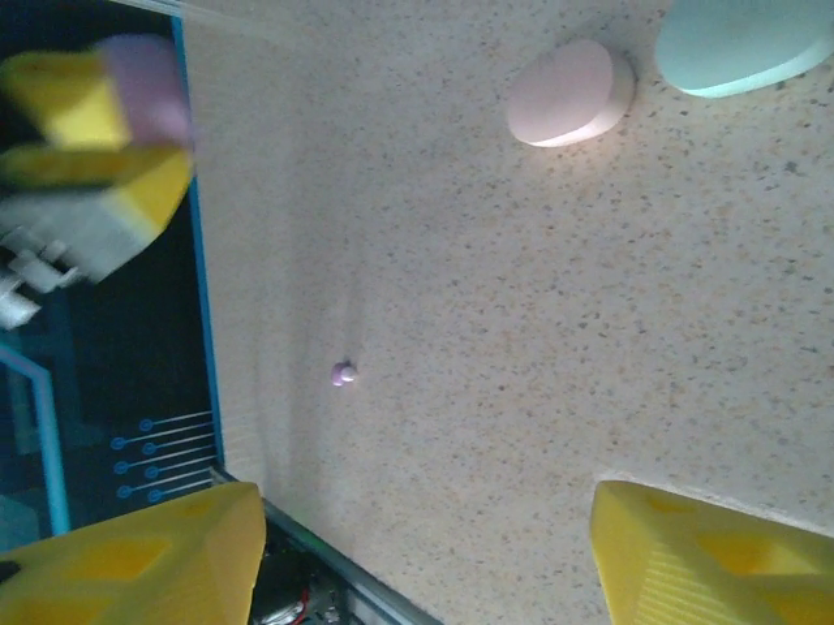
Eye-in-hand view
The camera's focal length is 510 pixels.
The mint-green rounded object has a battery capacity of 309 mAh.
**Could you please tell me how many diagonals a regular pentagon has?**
A regular pentagon has five diagonals.

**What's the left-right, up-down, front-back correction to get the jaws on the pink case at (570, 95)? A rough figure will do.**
3 inches to the right, 2 inches up, 7 inches forward

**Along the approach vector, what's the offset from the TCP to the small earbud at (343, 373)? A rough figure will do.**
around 12 inches

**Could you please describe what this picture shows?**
A pale speckled surface holds a pink and a mint-green rounded object and a tiny lilac-and-white item, with yellow gripper fingers at the bottom and another gripper holding a purple object over a dark mat with blue lines.

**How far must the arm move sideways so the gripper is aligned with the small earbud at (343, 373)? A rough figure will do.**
3 inches to the left

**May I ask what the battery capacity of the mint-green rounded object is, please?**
309 mAh

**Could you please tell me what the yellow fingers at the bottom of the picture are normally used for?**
Gripping and holding objects

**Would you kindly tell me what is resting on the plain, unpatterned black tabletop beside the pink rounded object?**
The tabletop is pale and speckled, not plain black.

